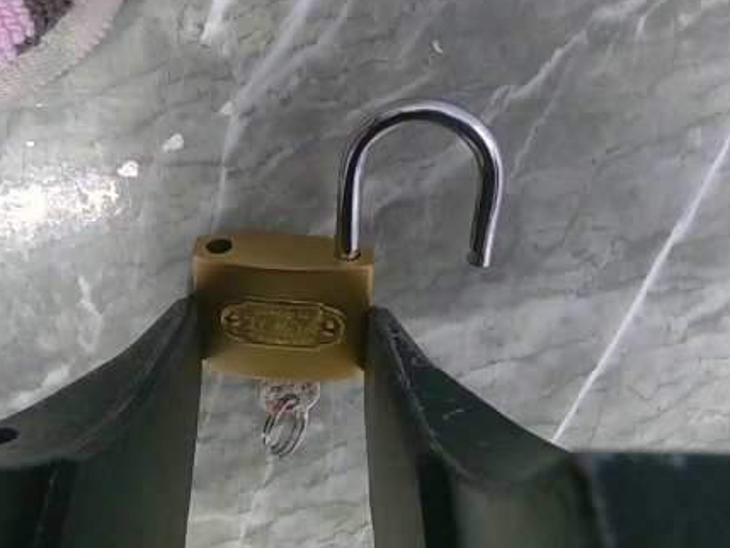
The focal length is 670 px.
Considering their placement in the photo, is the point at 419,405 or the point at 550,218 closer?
the point at 419,405

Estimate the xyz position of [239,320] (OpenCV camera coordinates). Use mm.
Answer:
(-26, 10, 138)

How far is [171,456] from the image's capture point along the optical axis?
10.0 cm

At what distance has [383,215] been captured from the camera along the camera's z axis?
0.147m

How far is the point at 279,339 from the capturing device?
0.461 ft

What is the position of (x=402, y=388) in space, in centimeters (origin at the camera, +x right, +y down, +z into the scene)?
(0.5, 1.6, 9.7)

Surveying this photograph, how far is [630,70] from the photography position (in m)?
0.140

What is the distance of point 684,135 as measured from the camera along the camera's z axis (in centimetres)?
15.0

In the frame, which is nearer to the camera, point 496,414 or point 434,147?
point 496,414

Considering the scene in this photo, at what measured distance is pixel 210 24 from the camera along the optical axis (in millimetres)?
121

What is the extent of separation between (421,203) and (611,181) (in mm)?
44

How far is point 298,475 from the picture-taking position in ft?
0.595

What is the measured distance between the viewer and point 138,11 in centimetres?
11.7

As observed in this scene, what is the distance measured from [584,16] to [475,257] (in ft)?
0.179

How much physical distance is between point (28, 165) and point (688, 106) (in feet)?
0.457

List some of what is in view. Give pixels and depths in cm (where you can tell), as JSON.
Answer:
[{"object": "ring", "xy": [283, 416]}, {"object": "small brass padlock", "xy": [283, 308], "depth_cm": 13.7}]

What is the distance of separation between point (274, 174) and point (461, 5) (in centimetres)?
5.0

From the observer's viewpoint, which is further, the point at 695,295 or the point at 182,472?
the point at 695,295
